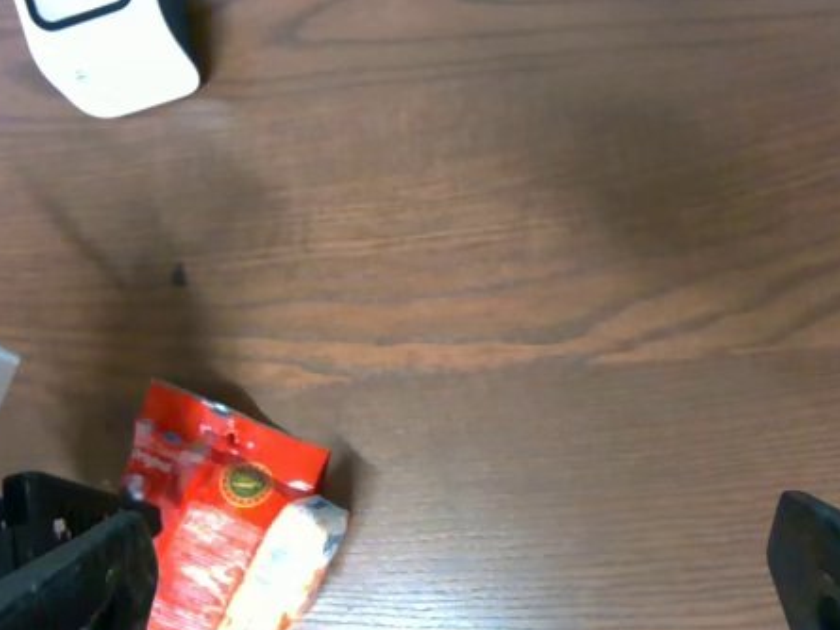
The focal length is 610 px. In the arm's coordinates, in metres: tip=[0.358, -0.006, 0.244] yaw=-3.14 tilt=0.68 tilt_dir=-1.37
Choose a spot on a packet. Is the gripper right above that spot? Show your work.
Packet: pixel (208, 497)
Going straight down, the gripper lands at: (521, 504)
Gap right in the picture ≈ -0.169 m
Gap up in the picture ≈ 0.001 m
Picture right, in the arm's axes = (cos(yaw), sin(yaw)) = (cos(-3.14), sin(-3.14)) = (-1.000, -0.002)
Picture up, in the arm's axes = (-sin(yaw), cos(yaw)) = (0.002, -1.000)
Move = gap right · picture right + gap up · picture up = -0.169 · (-1.000, -0.002) + 0.001 · (0.002, -1.000) = (0.169, -0.001) m
Target = tip + move = (0.358, -0.006) + (0.169, -0.001) = (0.527, -0.007) m
Length of the move = √(0.169² + (-0.001)²) = 0.169 m
Lined up (within 0.02 m)? 0.169 ≥ 0.02, so no
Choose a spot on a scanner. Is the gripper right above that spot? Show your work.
Scanner: pixel (104, 49)
Going straight down, the gripper lands at: (521, 504)
Gap right in the picture ≈ -0.247 m
Gap up in the picture ≈ 0.267 m
Picture right, in the arm's axes = (cos(yaw), sin(yaw)) = (cos(-3.14), sin(-3.14)) = (-1.000, -0.002)
Picture up, in the arm's axes = (-sin(yaw), cos(yaw)) = (0.002, -1.000)
Move = gap right · picture right + gap up · picture up = -0.247 · (-1.000, -0.002) + 0.267 · (0.002, -1.000) = (0.248, -0.267) m
Target = tip + move = (0.358, -0.006) + (0.248, -0.267) = (0.606, -0.273) m
Length of the move = √(0.248² + (-0.267)²) = 0.364 m
Lined up (within 0.02 m)? 0.364 ≥ 0.02, so no
